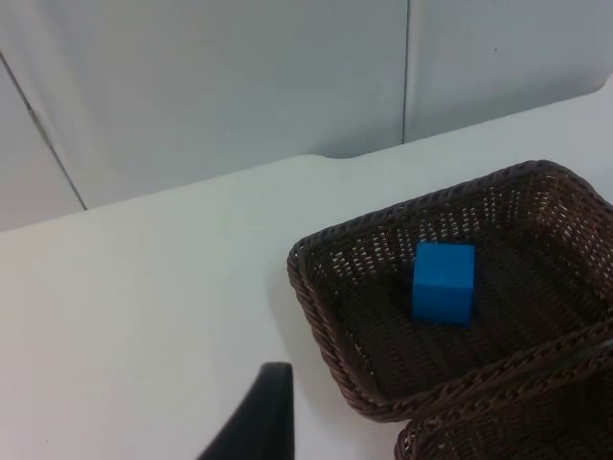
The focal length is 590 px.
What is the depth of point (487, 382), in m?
0.429
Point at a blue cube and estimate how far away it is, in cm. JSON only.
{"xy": [443, 277], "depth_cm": 49.4}
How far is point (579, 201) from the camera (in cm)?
54.8
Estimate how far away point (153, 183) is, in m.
0.688
